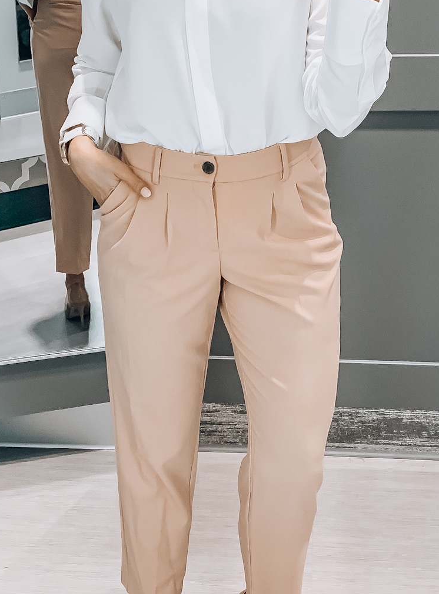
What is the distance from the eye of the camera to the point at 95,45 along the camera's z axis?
1.13 metres

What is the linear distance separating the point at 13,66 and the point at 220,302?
55 cm

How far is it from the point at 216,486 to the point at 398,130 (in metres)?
0.72

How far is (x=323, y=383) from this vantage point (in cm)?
113

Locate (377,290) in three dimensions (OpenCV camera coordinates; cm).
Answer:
(29, -1, 178)

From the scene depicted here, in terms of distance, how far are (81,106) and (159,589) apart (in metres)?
0.62

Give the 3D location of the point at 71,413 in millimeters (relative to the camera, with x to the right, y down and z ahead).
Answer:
(-285, 223, 1825)

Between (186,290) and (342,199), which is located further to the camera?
(342,199)

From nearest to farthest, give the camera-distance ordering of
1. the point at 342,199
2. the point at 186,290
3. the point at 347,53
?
1. the point at 347,53
2. the point at 186,290
3. the point at 342,199

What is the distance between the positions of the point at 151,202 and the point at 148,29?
0.19 metres

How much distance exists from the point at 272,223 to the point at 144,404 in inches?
10.6

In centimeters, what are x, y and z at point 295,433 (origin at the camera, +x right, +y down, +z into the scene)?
(9, 16, 112)

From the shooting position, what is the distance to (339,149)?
1.67 m

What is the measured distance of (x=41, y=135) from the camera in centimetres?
152

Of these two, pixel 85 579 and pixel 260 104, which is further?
pixel 85 579

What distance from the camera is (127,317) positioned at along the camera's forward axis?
3.65ft

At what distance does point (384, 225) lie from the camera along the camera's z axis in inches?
68.1

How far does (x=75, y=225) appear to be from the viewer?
5.20 ft

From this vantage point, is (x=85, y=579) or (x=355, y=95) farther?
(x=85, y=579)

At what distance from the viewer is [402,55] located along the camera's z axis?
5.20ft

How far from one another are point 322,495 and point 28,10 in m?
0.98

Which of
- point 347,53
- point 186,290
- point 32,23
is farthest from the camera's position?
point 32,23

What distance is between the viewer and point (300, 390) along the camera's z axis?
111cm
